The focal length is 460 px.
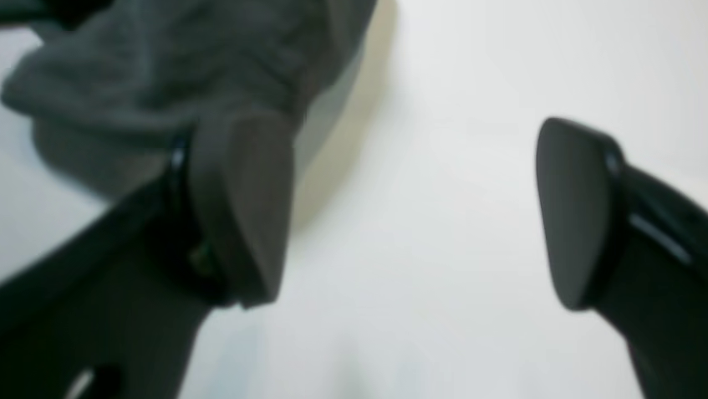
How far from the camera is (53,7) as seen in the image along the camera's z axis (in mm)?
191

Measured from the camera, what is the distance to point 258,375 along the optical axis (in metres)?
0.195

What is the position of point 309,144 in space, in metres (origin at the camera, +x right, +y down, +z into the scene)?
(-0.019, -0.025, 0.208)

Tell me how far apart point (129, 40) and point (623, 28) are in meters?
0.245

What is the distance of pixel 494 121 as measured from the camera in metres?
0.222

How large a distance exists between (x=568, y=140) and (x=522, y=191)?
0.471ft

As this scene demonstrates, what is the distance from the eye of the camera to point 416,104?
0.218 m

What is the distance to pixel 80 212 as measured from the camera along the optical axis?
19.3 centimetres

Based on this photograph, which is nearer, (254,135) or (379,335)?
(254,135)

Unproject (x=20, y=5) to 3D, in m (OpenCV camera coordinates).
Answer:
(-0.128, -0.076, 0.192)

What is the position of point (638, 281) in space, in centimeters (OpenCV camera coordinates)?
(4.5, 1.3, 6.8)

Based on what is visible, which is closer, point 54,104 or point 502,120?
point 54,104

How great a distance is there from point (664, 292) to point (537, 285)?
0.161 m

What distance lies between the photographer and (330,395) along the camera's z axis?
197 millimetres

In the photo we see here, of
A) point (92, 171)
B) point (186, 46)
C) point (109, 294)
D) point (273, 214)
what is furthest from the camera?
point (92, 171)

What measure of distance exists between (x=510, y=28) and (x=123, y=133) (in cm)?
18.6

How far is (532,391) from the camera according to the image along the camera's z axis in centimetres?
20.9

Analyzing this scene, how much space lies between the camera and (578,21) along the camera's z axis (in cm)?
23.6

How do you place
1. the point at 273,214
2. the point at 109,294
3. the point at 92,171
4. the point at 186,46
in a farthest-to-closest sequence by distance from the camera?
the point at 92,171 → the point at 186,46 → the point at 273,214 → the point at 109,294

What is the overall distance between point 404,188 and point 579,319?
10.9 centimetres

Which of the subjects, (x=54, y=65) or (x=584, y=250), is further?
(x=54, y=65)

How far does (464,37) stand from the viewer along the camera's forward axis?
22.6cm

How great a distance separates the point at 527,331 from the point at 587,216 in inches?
6.09
